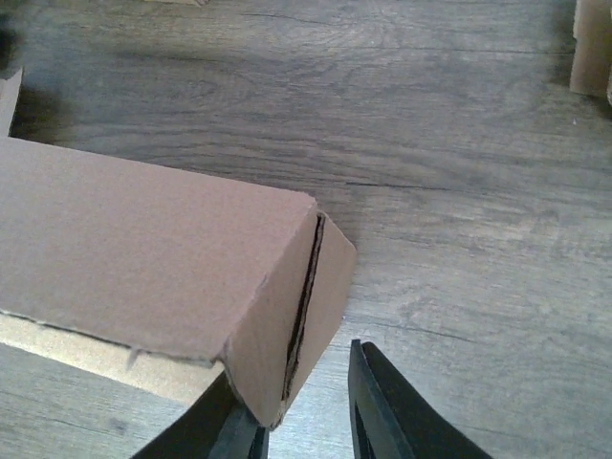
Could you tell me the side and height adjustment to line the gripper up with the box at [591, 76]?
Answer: 18.7 centimeters right and 5.9 centimeters up should do it.
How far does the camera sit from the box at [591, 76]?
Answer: Maybe 24.6 centimeters.
